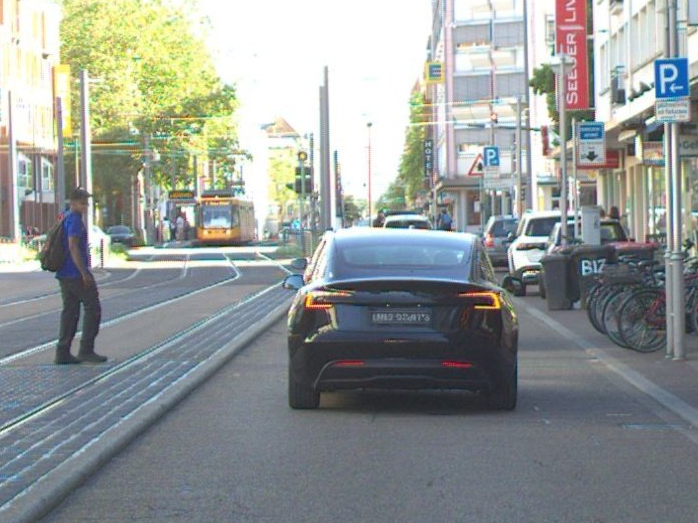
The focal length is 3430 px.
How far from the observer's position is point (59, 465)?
19.9m

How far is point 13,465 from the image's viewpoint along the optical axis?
20075 mm

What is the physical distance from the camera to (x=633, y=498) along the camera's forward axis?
18555 millimetres

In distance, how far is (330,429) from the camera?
2489 centimetres

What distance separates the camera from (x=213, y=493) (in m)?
19.1

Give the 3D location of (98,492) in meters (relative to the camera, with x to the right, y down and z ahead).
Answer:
(-1.37, 1.26, 18.80)

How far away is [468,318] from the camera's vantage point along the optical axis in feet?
85.9

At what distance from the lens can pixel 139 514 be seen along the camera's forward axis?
58.2 feet

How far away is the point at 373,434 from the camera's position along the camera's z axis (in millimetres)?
24139

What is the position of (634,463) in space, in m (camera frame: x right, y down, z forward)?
(1.79, 1.26, 21.42)

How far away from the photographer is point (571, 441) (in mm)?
23831
